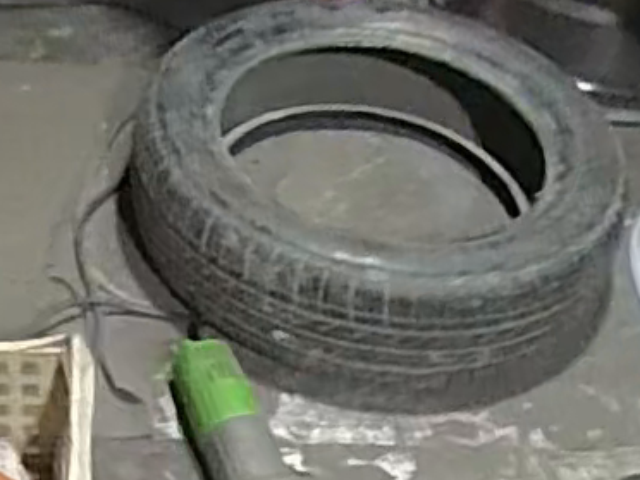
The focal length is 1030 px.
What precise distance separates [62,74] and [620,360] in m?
0.769

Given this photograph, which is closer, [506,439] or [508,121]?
[506,439]

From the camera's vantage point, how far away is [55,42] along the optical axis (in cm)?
141.5

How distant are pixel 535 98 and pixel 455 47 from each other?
0.372ft

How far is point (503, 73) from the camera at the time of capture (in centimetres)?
116.7

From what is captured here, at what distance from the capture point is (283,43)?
120.0 cm

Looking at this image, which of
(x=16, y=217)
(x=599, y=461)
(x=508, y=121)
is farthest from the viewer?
(x=508, y=121)

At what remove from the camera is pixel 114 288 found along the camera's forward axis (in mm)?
1006

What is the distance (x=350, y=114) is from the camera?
1.250 m

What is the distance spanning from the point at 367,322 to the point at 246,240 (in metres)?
0.126

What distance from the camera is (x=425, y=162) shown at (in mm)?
1248

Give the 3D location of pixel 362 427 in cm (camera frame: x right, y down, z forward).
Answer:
(3.7, 16.8, 93.7)

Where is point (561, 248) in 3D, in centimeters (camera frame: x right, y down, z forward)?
(21.7, 0.7, 94.8)

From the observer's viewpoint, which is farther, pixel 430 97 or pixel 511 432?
pixel 430 97

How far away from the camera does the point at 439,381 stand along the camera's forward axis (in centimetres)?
95.2

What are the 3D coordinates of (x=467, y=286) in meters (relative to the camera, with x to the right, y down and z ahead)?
(0.125, 0.039, 0.894)

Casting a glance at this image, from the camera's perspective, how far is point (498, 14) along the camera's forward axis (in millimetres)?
1352

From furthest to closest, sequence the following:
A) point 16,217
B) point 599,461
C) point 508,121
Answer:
point 508,121
point 16,217
point 599,461

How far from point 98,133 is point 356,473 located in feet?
1.770

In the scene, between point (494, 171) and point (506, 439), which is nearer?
point (506, 439)

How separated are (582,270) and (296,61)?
448 mm

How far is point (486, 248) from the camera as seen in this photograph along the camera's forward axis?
2.999 ft

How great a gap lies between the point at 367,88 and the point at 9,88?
45.3cm
